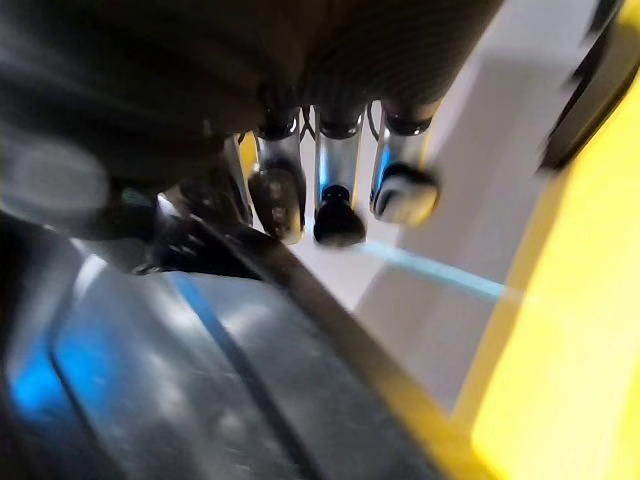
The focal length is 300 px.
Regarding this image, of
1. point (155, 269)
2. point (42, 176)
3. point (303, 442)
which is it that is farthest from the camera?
point (303, 442)

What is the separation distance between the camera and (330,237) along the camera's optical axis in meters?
0.142

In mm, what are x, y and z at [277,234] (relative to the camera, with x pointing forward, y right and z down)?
(121, -13, -7)

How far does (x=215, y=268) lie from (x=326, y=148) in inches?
2.19

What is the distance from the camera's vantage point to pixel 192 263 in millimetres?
84

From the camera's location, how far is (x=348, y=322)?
104mm

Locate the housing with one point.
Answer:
(151, 380)

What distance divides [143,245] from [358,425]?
80 mm

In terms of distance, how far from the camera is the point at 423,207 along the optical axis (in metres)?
0.130

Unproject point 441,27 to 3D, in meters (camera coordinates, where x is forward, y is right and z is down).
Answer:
(0.049, 0.021, -0.036)

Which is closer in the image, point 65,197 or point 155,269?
point 65,197

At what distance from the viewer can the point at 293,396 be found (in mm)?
114

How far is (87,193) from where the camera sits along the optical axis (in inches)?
2.00

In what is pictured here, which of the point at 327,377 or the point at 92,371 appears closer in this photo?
the point at 327,377

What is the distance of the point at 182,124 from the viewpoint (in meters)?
0.047

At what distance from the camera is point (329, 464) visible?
0.330 feet

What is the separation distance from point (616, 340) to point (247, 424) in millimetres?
234

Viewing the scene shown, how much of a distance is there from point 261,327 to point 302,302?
47 mm
